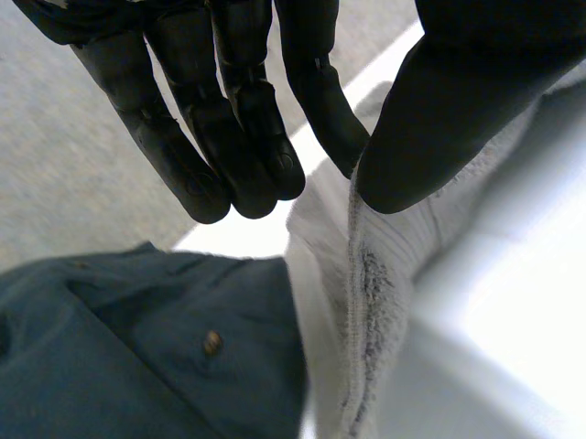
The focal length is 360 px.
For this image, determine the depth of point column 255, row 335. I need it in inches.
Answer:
10.1 inches
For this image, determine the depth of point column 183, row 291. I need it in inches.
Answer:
12.7 inches
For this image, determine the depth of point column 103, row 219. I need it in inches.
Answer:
23.7 inches
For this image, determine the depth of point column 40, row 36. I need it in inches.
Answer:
20.2 inches
